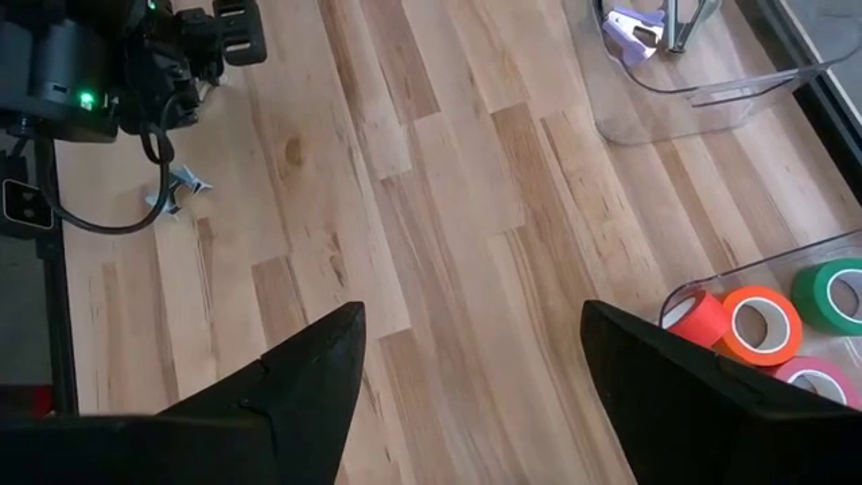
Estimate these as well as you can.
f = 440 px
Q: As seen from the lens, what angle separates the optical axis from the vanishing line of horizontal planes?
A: about 75 deg
